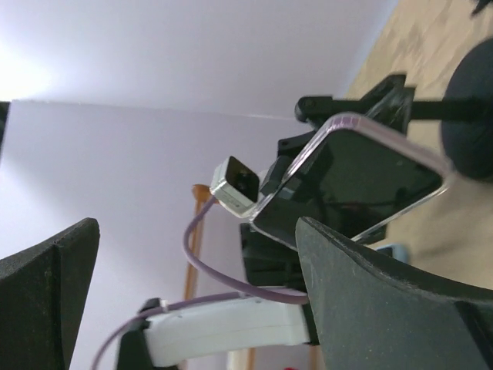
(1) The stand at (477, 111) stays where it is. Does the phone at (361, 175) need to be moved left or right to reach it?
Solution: right
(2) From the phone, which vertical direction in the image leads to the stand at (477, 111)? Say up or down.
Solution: up
